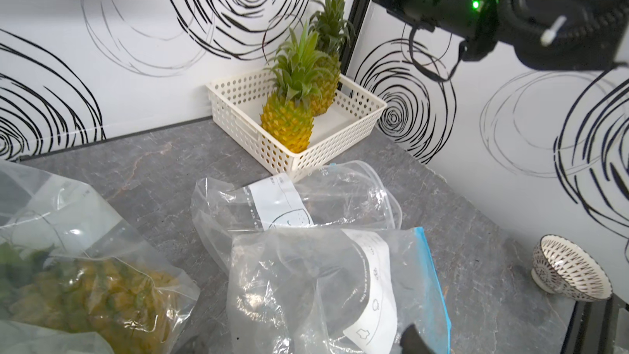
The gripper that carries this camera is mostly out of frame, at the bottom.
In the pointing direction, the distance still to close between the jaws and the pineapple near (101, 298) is 99 mm.
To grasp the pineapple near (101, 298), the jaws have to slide left.
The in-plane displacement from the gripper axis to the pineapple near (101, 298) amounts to 170 mm left and 82 mm down.
